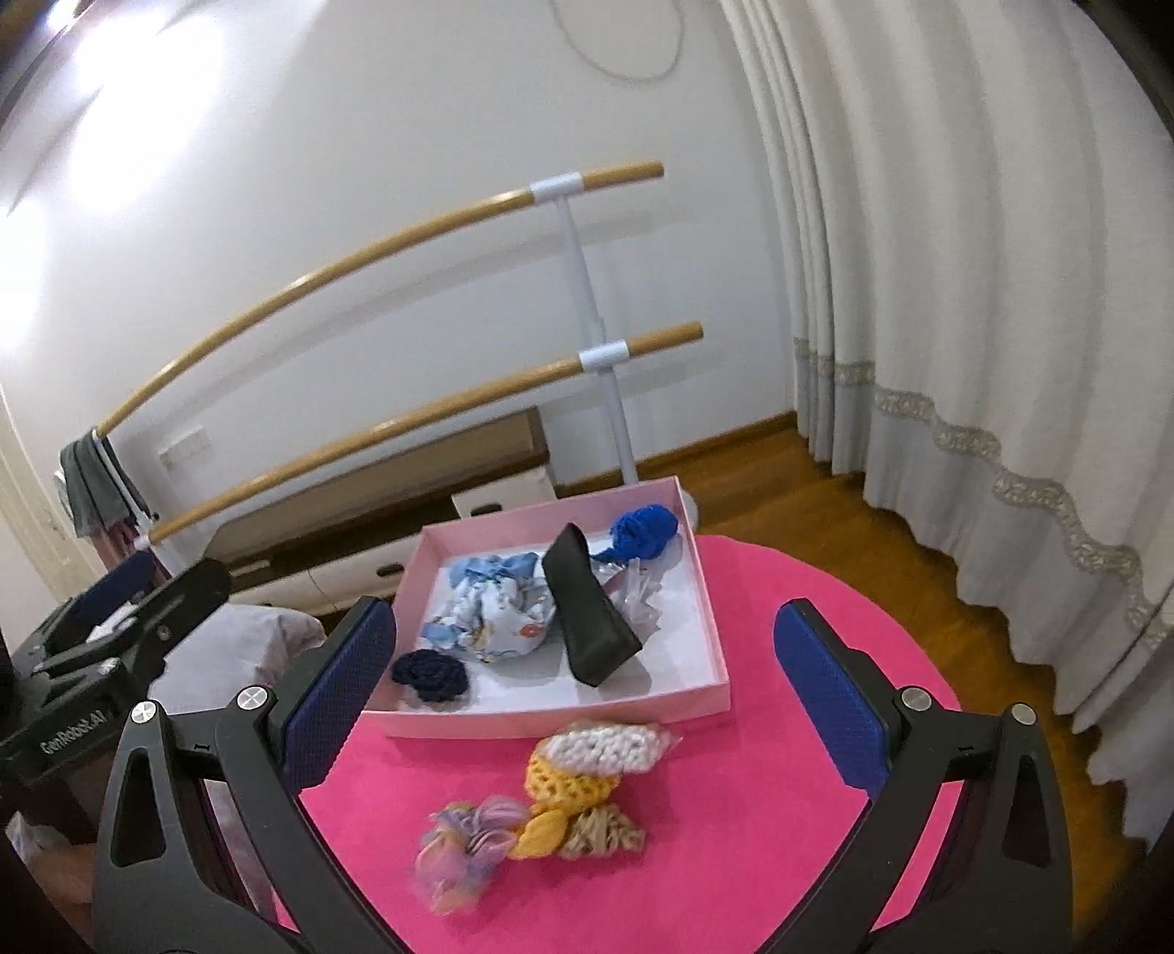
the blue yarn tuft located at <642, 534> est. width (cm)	7
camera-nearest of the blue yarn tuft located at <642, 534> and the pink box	pink box
